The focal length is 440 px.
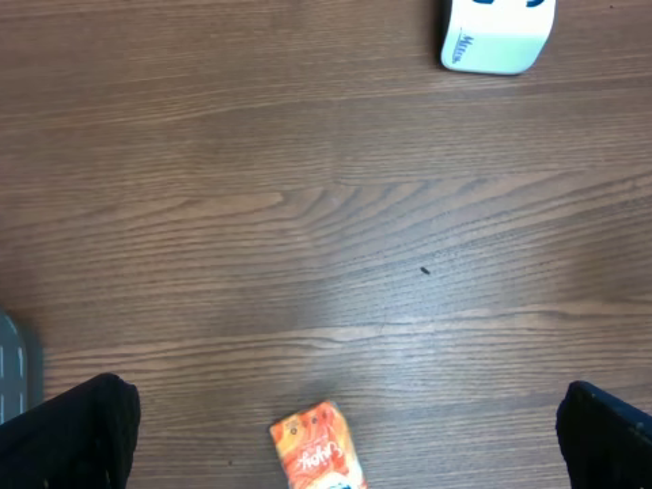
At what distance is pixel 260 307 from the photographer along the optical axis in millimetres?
373

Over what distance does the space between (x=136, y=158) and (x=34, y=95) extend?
0.122 metres

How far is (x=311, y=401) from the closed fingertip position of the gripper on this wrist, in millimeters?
276

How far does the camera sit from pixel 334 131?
41.2cm

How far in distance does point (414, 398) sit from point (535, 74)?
33.1 centimetres

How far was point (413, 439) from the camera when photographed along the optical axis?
34.6 cm

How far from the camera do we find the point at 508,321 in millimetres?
368

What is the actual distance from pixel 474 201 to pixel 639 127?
185 millimetres

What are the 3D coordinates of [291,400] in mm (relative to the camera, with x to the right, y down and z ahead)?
(-28, 125, 355)

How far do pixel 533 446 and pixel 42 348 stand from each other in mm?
406

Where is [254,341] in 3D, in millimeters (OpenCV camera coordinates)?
(-58, 80, 367)

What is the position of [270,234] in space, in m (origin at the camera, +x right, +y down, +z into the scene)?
(-0.048, -0.009, 0.389)

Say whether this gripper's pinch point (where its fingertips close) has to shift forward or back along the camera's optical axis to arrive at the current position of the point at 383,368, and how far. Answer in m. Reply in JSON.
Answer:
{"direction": "forward", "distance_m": 0.265}

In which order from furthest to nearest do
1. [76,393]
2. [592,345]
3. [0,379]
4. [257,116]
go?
[257,116] → [592,345] → [0,379] → [76,393]

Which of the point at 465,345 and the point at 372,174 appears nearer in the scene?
the point at 465,345

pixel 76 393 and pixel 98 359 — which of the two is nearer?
pixel 76 393

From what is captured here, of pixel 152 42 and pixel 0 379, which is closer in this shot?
pixel 0 379

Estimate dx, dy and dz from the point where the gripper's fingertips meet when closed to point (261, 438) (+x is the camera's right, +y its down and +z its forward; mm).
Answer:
(-53, 118, 253)

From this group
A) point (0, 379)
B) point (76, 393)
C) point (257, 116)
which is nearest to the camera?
point (76, 393)

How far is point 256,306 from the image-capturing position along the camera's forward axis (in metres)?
0.374

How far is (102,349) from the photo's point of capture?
14.44 inches

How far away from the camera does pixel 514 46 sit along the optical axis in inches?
15.28

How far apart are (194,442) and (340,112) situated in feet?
1.022

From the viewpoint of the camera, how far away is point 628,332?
364mm

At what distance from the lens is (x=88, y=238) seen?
1.280ft

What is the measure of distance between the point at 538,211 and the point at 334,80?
22.7cm

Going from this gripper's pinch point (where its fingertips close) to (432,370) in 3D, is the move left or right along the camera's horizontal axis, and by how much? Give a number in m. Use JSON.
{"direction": "right", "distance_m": 0.085}
